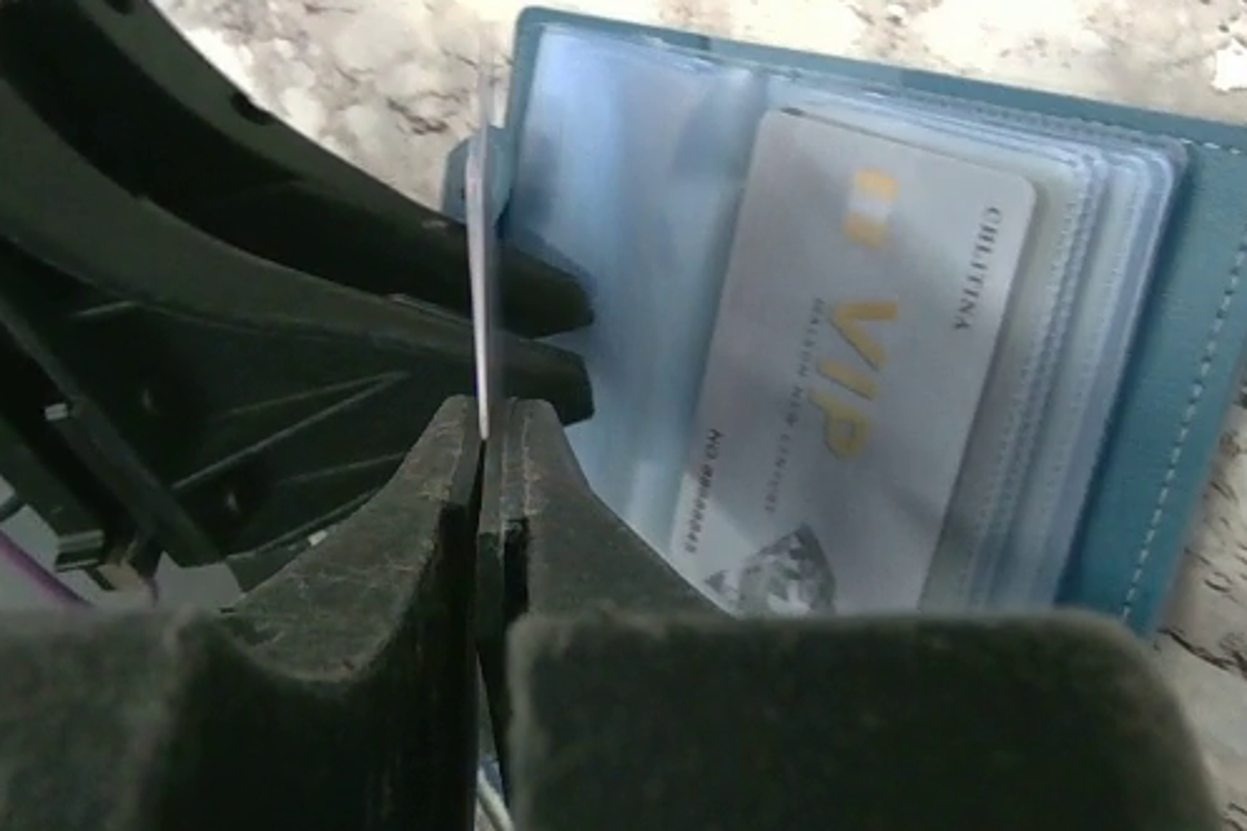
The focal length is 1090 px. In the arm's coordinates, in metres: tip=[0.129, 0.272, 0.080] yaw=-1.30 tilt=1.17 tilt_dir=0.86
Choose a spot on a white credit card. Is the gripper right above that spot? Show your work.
White credit card: at (881, 227)
Where the gripper would land: (782, 391)
Gap right in the picture ≈ 0.020 m
Gap up in the picture ≈ 0.028 m
Picture right, in the arm's axes = (cos(yaw), sin(yaw)) = (cos(-1.30), sin(-1.30)) = (0.267, -0.964)
Picture up, in the arm's axes = (-sin(yaw), cos(yaw)) = (0.964, 0.267)
Move = gap right × picture right + gap up × picture up = 0.020 × (0.267, -0.964) + 0.028 × (0.964, 0.267) = (0.032, -0.012) m
New position = tip + move = (0.129, 0.272) + (0.032, -0.012) = (0.161, 0.260) m
Length of the move = √(0.032² + (-0.012)²) = 0.034 m
Lined up (within 0.02 m)? 0.034 ≥ 0.02, so no
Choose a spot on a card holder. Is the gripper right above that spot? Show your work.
Card holder: at (638, 101)
Where the gripper would land: (782, 391)
Gap right in the picture ≈ -0.039 m
Gap up in the picture ≈ 0.055 m
Picture right, in the arm's axes = (cos(yaw), sin(yaw)) = (cos(-1.30), sin(-1.30)) = (0.267, -0.964)
Picture up, in the arm's axes = (-sin(yaw), cos(yaw)) = (0.964, 0.267)
Move = gap right × picture right + gap up × picture up = -0.039 × (0.267, -0.964) + 0.055 × (0.964, 0.267) = (0.043, 0.052) m
New position = tip + move = (0.129, 0.272) + (0.043, 0.052) = (0.172, 0.324) m
Length of the move = √(0.043² + 0.052²) = 0.067 m
Lined up (within 0.02 m)? 0.067 ≥ 0.02, so no
